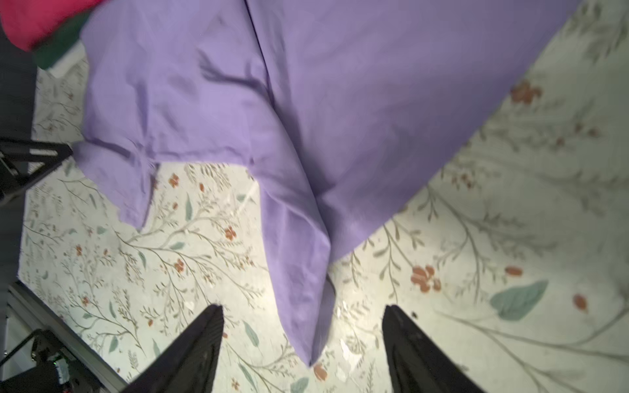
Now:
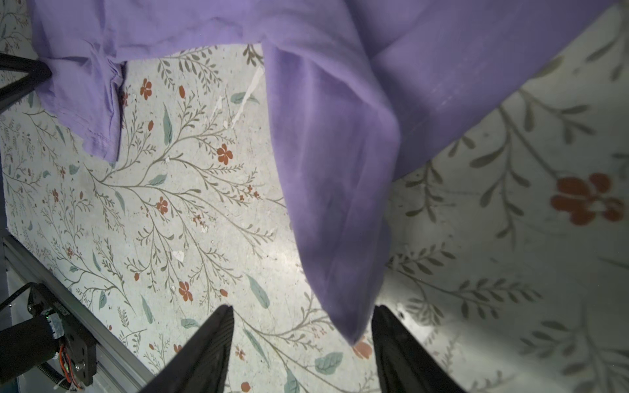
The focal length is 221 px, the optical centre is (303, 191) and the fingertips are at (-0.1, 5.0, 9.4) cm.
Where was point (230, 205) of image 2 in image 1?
[233, 269]
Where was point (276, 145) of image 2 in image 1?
[264, 240]
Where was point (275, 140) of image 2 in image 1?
[264, 237]
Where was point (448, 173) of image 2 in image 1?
[363, 259]
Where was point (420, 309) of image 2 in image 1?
[353, 343]
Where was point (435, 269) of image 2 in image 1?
[359, 317]
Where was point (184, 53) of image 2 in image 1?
[205, 163]
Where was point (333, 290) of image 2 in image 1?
[296, 331]
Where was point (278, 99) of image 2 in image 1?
[266, 212]
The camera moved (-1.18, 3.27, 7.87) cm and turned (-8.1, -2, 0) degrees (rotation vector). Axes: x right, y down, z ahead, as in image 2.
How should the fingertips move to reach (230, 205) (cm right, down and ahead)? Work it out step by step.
In image 1: (233, 269)
Lens distortion: small, but non-square pixels can throw off triangulation
Depth ≈ 16.0 cm
Right of the camera = (x - centre x) · depth / focal length = (230 - 303) · 16.0 / 221 = -5.3 cm
Down from the camera = (y - centre y) · depth / focal length = (205 - 191) · 16.0 / 221 = 1.0 cm
From the fingertips = (right, down, depth) - fingertips = (-5.3, 1.0, 16.0) - (-0.1, 5.0, 9.4) = (-5.2, -4.0, 6.6) cm
Between the fingers? no
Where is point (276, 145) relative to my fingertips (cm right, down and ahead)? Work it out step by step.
In image 1: (264, 240)
Lens distortion: small, but non-square pixels can throw off triangulation
Depth ≈ 11.0 cm
Right of the camera ≈ -1.4 cm
Down from the camera ≈ -2.1 cm
From the fingertips = (right, down, depth) - fingertips = (-1.4, -2.1, 11.0) - (-0.1, 5.0, 9.4) = (-1.3, -7.1, 1.6) cm
Between the fingers? no
